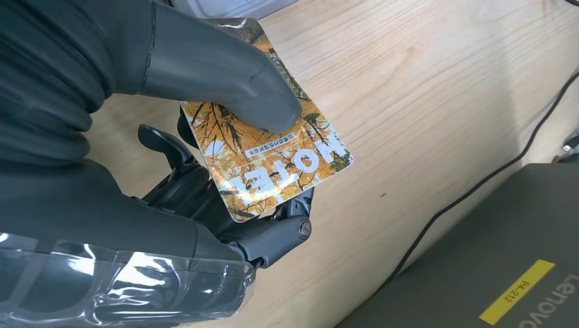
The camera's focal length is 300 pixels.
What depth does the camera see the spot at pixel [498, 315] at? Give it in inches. 9.2in.
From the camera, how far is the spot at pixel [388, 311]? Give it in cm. 28.9cm.
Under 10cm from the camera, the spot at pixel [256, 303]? Nope.
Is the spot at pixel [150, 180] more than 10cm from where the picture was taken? Yep.
